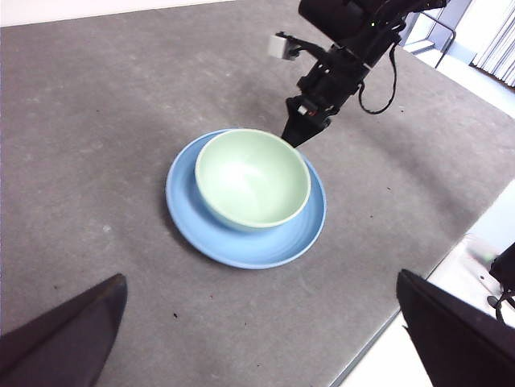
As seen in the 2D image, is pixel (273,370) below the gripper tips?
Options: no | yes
yes
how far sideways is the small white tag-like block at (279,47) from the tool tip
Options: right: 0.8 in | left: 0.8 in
right: 0.8 in
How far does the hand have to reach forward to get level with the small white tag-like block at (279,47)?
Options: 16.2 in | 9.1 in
16.2 in
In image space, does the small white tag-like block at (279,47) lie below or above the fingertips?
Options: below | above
above
